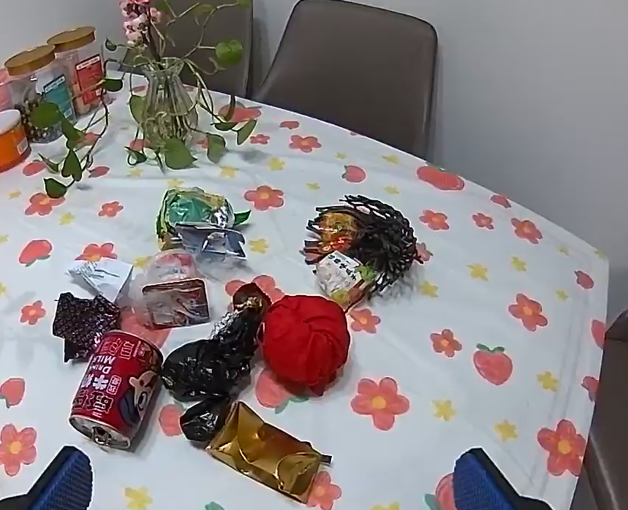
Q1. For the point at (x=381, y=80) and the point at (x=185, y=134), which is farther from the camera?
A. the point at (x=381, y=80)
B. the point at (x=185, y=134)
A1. A

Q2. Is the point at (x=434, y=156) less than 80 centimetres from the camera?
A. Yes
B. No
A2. B

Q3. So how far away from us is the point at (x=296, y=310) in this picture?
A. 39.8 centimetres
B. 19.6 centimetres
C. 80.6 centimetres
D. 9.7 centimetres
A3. A

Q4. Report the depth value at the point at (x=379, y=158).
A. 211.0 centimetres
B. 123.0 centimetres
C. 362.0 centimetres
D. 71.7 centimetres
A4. D

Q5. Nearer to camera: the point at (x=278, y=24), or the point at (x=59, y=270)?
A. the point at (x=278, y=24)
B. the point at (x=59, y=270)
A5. B

